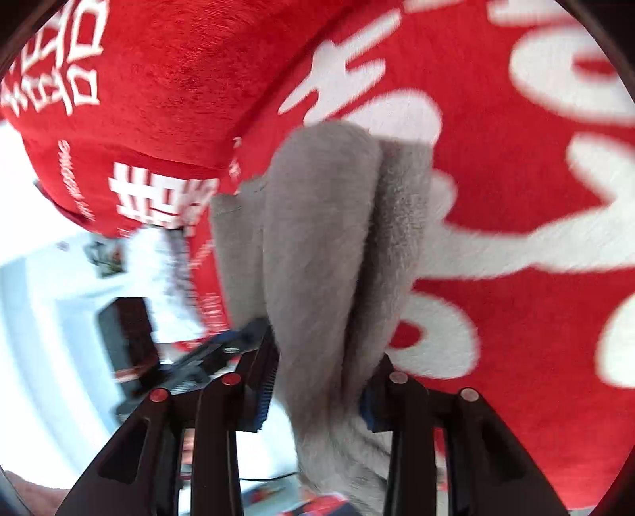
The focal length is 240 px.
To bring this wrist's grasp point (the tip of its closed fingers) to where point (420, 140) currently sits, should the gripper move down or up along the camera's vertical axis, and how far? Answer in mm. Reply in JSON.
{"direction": "up", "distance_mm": 115}

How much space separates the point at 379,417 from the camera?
6.5 centimetres

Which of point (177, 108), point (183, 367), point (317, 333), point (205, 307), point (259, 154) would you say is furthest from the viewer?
point (205, 307)

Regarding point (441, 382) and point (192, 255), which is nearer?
point (441, 382)

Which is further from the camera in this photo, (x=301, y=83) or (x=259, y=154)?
(x=259, y=154)

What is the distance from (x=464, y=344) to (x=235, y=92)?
0.334 metres

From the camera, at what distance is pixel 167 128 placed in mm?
265

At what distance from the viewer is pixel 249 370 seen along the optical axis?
84 mm

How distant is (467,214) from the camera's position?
110mm

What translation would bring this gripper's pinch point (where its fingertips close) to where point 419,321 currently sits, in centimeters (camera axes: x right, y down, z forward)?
(6.7, -0.4, 1.3)

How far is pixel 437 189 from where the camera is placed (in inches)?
4.77

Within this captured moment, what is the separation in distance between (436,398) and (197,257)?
2.482 feet

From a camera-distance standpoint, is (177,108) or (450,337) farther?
(177,108)

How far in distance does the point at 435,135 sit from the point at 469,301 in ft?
0.324

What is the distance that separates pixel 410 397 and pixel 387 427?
1.3 centimetres

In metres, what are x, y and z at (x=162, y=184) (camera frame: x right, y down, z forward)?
(-0.361, -0.207, 0.483)

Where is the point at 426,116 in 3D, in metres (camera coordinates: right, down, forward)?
(0.070, -0.094, 0.116)

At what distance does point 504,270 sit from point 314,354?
0.342ft

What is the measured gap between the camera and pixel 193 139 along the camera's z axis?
0.315 metres

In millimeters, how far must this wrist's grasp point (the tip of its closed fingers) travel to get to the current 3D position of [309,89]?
236

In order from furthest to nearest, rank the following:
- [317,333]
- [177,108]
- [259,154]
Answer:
1. [259,154]
2. [177,108]
3. [317,333]

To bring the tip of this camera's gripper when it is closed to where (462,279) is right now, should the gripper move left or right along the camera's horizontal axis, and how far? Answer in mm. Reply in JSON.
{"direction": "right", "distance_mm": 82}

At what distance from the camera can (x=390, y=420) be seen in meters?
0.065

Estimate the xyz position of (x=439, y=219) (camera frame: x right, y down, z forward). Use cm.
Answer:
(7.2, -2.9, 12.3)

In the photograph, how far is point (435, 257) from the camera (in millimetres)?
129

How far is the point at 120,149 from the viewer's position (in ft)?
1.085

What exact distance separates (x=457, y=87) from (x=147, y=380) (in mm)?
324
